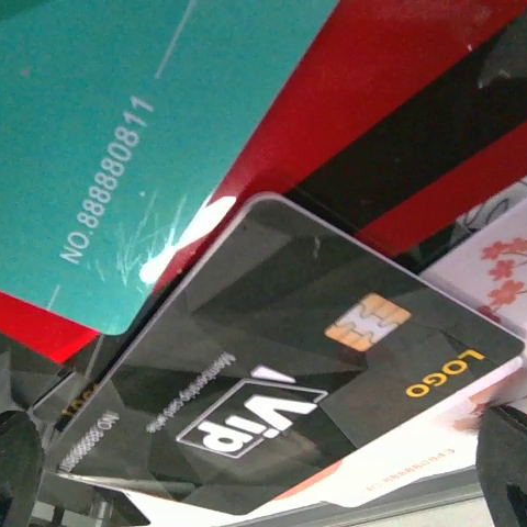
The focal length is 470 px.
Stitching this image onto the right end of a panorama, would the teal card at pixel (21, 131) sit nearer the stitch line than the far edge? Yes
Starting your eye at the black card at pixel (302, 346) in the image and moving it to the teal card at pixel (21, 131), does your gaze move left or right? Left
